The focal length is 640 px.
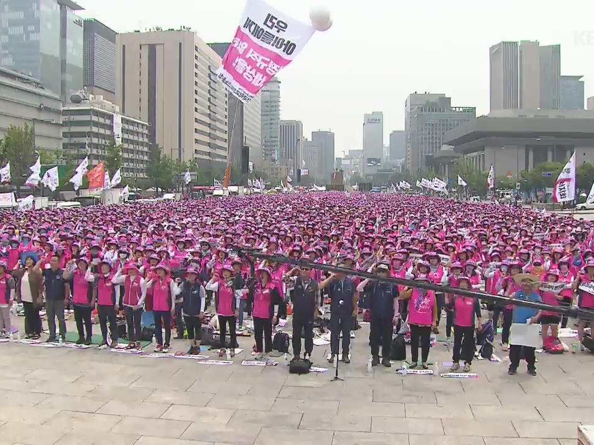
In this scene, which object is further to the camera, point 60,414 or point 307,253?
point 307,253

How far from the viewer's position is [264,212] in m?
35.9

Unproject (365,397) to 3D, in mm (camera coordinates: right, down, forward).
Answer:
(967, 2459, 8958)

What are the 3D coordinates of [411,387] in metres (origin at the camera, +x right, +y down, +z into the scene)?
(1.68, 2.42, 9.36)

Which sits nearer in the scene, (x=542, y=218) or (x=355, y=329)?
(x=355, y=329)

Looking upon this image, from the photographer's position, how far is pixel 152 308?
461 inches

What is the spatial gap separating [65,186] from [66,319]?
61.8 m

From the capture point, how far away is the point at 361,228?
25.7 metres

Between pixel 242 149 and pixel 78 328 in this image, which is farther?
pixel 242 149

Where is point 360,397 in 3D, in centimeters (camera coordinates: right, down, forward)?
(89, 246, 896)

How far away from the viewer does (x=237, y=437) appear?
7520mm

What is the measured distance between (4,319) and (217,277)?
444 centimetres

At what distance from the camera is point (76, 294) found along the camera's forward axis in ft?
38.4

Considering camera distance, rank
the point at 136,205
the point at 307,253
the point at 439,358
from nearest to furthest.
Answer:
the point at 439,358 < the point at 307,253 < the point at 136,205

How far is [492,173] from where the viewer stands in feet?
202

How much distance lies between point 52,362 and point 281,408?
14.7 ft

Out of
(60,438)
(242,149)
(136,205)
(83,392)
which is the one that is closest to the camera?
(60,438)

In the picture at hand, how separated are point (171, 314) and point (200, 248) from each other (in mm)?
4031

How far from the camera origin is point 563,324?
1311 centimetres

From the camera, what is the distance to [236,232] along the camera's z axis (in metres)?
20.8

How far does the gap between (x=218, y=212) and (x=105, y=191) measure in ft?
75.7

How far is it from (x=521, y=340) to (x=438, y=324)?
401 centimetres

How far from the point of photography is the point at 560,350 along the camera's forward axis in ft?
37.0
